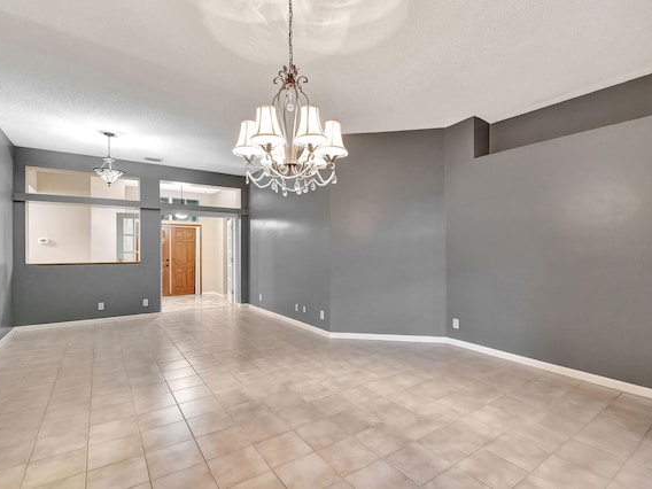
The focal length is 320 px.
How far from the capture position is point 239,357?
4.03 meters

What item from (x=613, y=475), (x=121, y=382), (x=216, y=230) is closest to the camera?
(x=613, y=475)

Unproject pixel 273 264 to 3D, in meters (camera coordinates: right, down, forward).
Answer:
(-1.03, 0.40, 6.42)

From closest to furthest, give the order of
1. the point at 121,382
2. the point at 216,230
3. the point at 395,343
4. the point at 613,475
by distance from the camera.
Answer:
1. the point at 613,475
2. the point at 121,382
3. the point at 395,343
4. the point at 216,230

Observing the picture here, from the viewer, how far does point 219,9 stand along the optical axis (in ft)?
7.18

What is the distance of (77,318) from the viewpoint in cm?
571

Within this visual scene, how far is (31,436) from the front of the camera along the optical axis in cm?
236

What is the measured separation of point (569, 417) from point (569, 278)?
57.5 inches

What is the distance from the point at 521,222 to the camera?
12.3ft

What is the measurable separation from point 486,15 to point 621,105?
7.05 ft

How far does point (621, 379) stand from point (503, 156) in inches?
103

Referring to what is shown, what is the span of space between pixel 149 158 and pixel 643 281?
284 inches

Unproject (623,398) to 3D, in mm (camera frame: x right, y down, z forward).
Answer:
(2694, 1396, 2852)

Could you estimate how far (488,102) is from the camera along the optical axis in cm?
365

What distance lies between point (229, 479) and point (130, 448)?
2.68ft

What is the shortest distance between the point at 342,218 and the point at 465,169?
183 cm

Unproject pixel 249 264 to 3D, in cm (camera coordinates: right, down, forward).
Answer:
(-176, 47, 750)

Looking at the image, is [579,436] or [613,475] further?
[579,436]

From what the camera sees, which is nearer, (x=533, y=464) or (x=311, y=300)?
(x=533, y=464)

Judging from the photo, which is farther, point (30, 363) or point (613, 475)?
point (30, 363)

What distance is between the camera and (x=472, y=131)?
416 centimetres

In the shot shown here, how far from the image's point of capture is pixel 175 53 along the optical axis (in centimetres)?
270

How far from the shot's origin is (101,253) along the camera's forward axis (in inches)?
291
